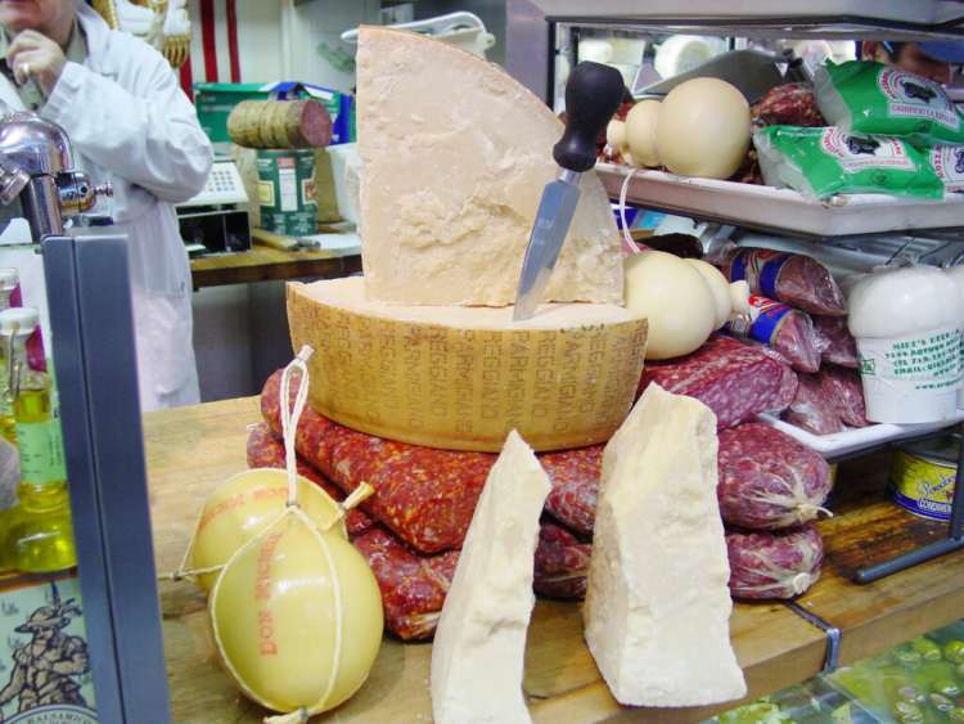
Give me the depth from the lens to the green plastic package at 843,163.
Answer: Approx. 4.9 feet
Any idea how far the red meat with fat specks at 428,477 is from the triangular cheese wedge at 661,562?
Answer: Approx. 0.9 feet
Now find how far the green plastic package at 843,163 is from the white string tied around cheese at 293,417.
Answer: Approx. 2.2 feet
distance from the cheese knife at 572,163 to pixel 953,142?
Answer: Approx. 1.7 feet
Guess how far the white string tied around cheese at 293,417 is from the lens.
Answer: Approx. 4.3 feet
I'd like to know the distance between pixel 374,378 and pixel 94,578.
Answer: Approx. 1.4 feet
